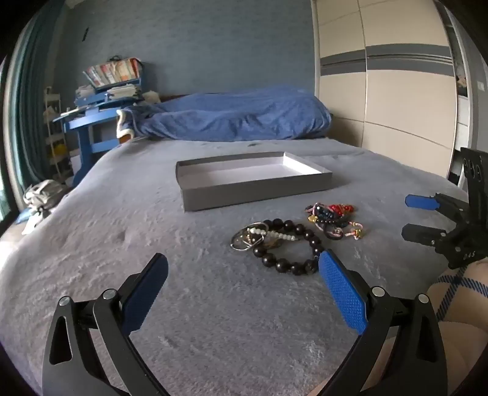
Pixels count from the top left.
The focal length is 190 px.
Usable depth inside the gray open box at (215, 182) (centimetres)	3.3
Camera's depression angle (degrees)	26
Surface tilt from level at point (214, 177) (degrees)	2
